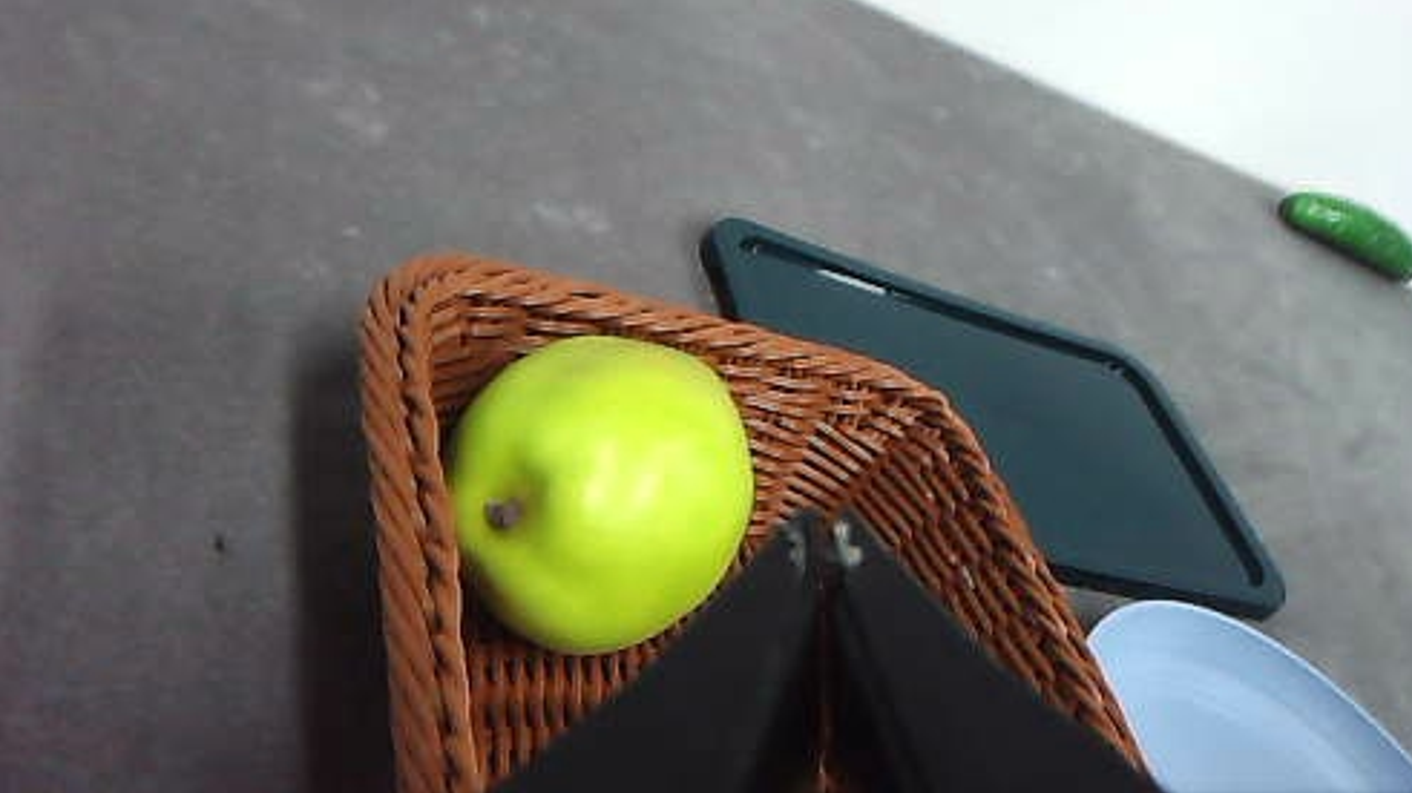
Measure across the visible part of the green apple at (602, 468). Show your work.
Real size ≈ 7.2 cm
Edges: (602, 337), (602, 653)
Apparent size = 653 - 337 = 316 px
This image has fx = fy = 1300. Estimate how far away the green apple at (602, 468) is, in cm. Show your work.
Depth = focal length * real size / apparent size = 1300 * 7.2 / 316 = 29.6 cm
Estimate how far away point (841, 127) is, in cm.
70.4
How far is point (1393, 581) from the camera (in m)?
0.665
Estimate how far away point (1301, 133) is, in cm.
107.2
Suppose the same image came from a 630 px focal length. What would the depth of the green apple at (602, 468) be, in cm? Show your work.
Depth = focal length * real size / apparent size = 630 * 7.2 / 316 = 14.4 cm
